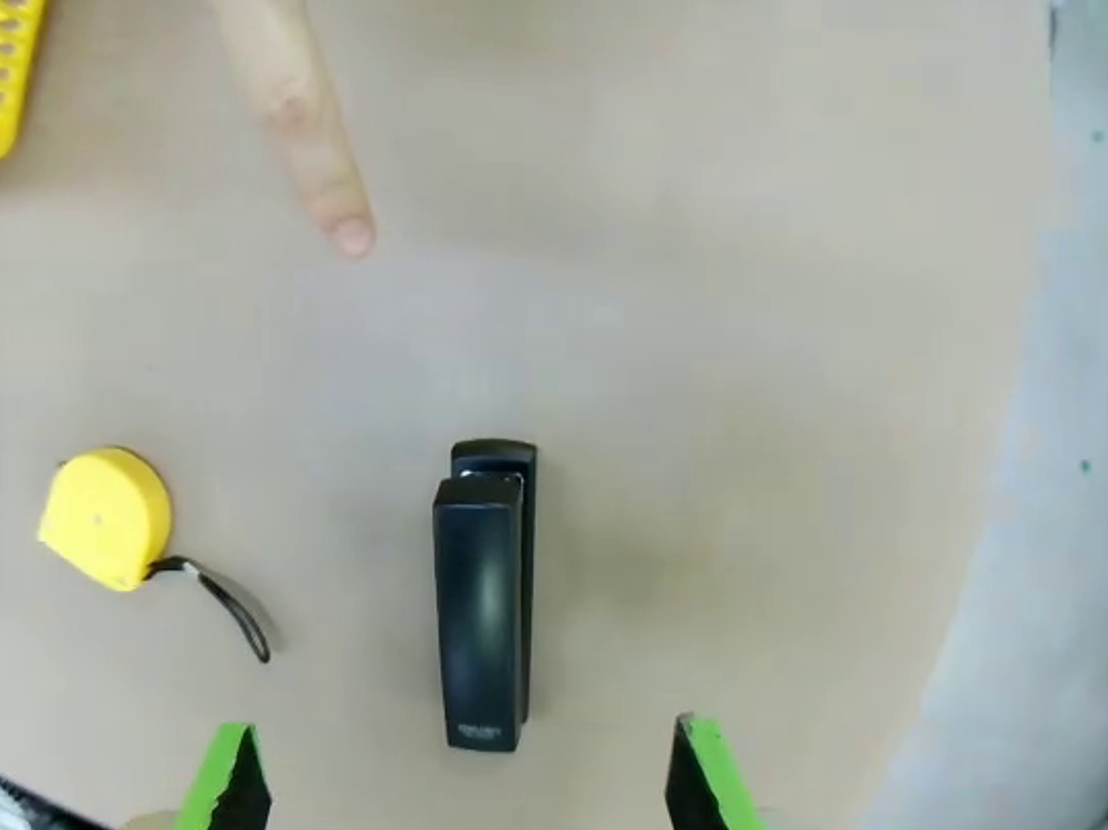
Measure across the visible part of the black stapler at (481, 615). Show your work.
Actual size: about 11.9 cm
Edge pixels: (478, 750), (486, 439)
Size in the image = sqrt((486 - 478)^2 + (750 - 439)^2) = 311 px
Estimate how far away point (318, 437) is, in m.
0.30
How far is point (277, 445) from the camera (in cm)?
30.5
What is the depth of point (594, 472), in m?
0.28
